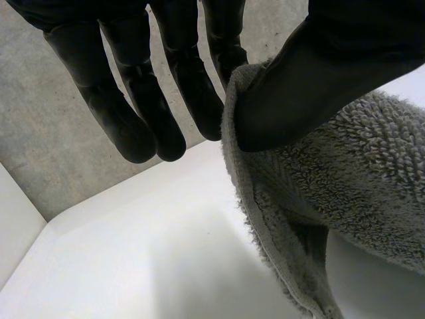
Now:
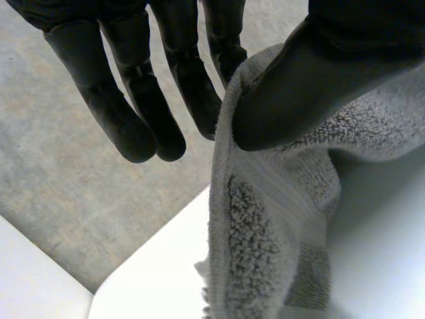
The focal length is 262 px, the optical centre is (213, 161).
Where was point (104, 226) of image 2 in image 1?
[73, 160]
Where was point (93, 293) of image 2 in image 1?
[47, 221]
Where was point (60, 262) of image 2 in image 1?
[20, 183]
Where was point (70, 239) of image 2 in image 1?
[35, 164]
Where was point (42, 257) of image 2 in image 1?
[2, 173]
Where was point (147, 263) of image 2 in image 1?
[105, 205]
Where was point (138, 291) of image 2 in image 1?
[87, 228]
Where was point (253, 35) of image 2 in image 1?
[273, 10]
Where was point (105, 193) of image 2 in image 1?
[82, 128]
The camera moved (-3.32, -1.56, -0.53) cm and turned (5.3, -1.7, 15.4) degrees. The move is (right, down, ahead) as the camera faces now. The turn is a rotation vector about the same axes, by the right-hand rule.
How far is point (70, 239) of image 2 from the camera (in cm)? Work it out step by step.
Match in image 1: (35, 164)
Lens distortion: small
Corrected for the turn = (35, 164) rotated by (-5.3, 1.7, -15.4) degrees = (54, 234)
Disparity in x = 54 - 70 = -16 px
Pixels from centre = 54 - 213 = -159 px
Depth = (focal length × move right - pixels from centre × move ahead) / disparity = (262 × (-3.32) - (-159) × (-0.53)) / (-16) = (-869.84 - 84.27) / (-16) = -954.11 / (-16) = 59.6 cm
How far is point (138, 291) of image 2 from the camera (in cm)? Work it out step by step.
Match in image 1: (87, 228)
Lens distortion: small
Corrected for the turn = (87, 228) rotated by (-5.3, 1.7, -15.4) degrees = (118, 284)
Disparity in x = 118 - 138 = -20 px
Pixels from centre = 118 - 213 = -95 px
Depth = (focal length × move right - pixels from centre × move ahead) / disparity = (262 × (-3.32) - (-95) × (-0.53)) / (-20) = (-869.84 - 50.35) / (-20) = -920.19 / (-20) = 46.0 cm
